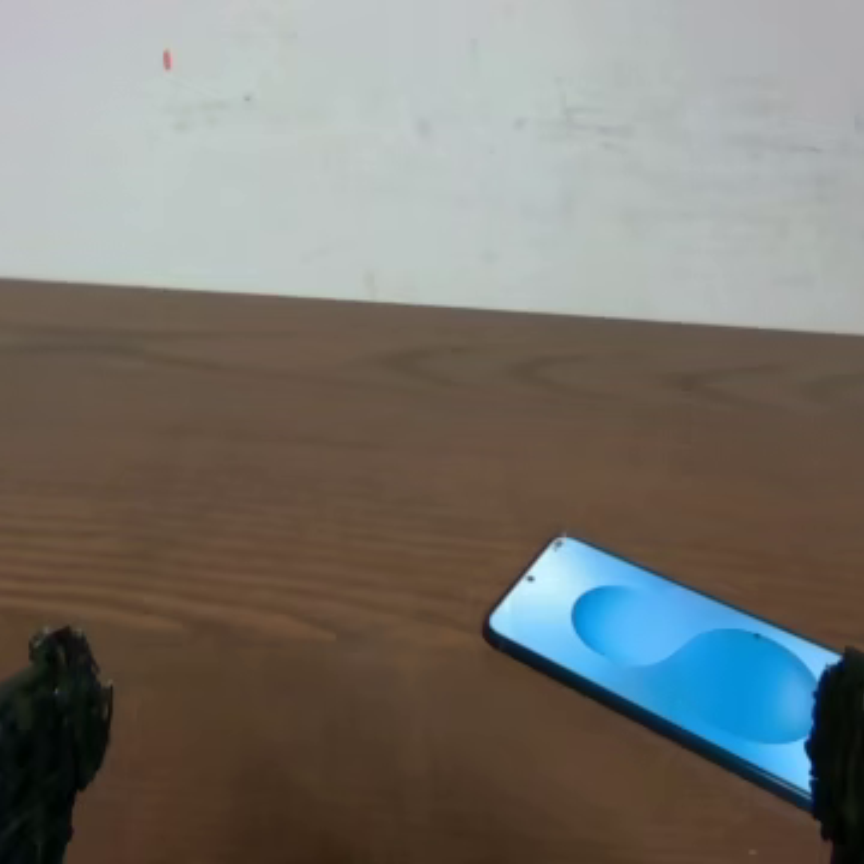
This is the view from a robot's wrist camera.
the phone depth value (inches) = 12.4
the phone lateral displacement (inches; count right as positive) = 3.1
